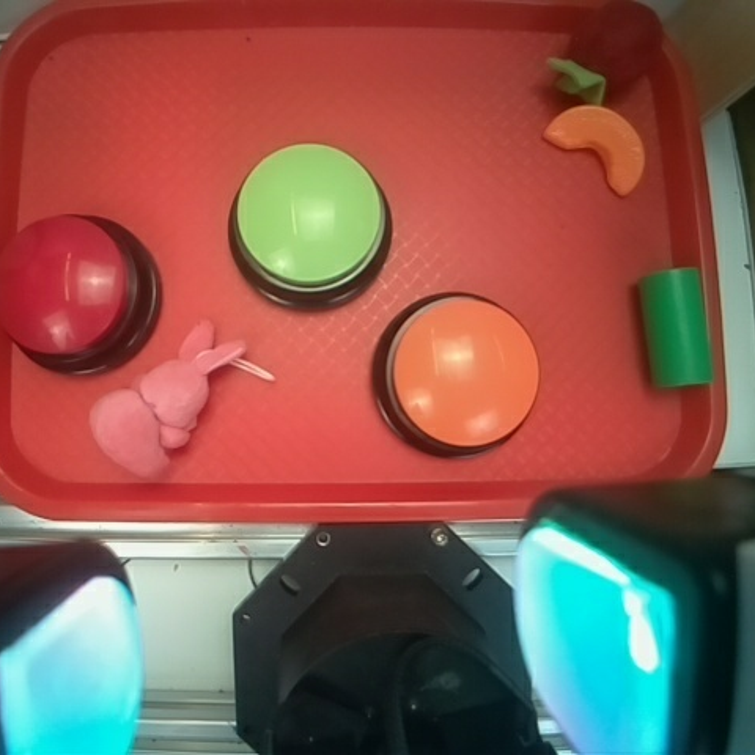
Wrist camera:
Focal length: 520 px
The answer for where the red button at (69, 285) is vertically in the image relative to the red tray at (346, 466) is up.
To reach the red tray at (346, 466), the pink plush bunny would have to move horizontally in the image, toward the right.
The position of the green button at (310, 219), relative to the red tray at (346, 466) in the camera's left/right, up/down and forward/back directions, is 0.7 in to the left, 4.9 in up and 1.1 in back.
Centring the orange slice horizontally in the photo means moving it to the left.
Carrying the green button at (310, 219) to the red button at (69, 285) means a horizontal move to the left in the frame.
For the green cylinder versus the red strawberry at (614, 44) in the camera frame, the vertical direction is down.
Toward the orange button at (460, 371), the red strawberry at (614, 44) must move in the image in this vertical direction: down.
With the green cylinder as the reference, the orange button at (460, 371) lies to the left in the picture.
